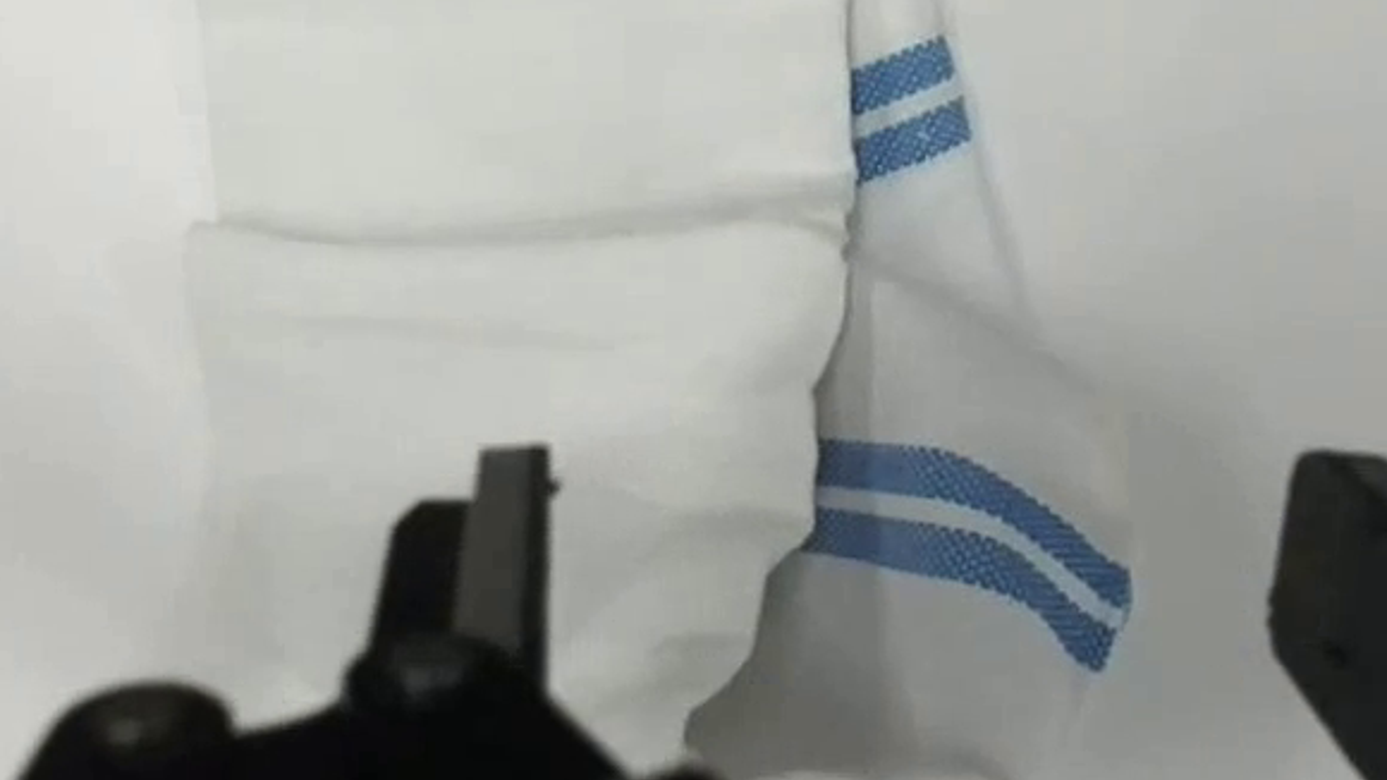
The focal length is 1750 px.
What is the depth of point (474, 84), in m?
0.39
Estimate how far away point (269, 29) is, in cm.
39.5
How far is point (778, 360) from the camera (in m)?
0.39
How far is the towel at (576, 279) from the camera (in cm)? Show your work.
True size ~ 18.5 cm
Edge pixels: (186, 280), (1016, 278)
Size in pixels = sqrt((1016 - 186)**2 + (280 - 278)**2) = 830 px
Depth = focal length * true size / size in pixels = 1750 * 18.5 / 830 = 39.0 cm
